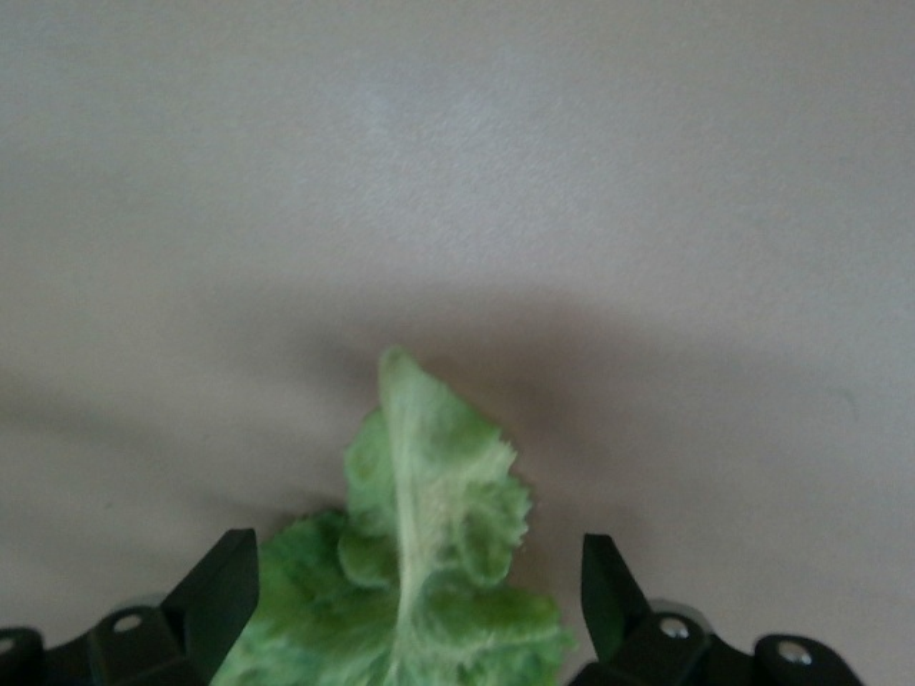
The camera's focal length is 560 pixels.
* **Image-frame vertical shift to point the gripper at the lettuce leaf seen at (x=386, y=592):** down
